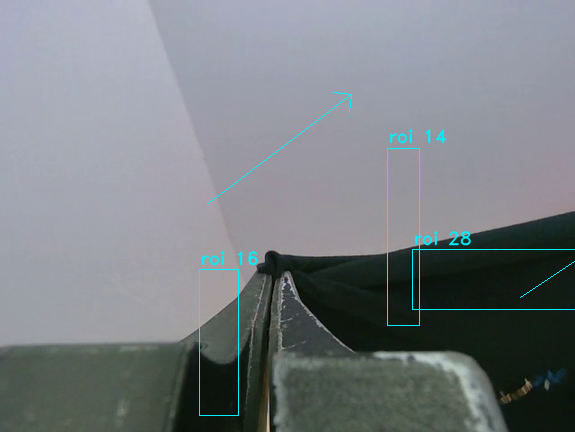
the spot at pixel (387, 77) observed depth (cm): 50
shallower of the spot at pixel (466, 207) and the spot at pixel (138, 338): spot at pixel (138, 338)
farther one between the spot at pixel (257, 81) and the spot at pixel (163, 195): spot at pixel (257, 81)
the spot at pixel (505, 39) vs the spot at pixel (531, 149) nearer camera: spot at pixel (505, 39)
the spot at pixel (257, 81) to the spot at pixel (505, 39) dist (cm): 35
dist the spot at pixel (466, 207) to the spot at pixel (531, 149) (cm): 13
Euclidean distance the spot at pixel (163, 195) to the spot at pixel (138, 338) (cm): 17
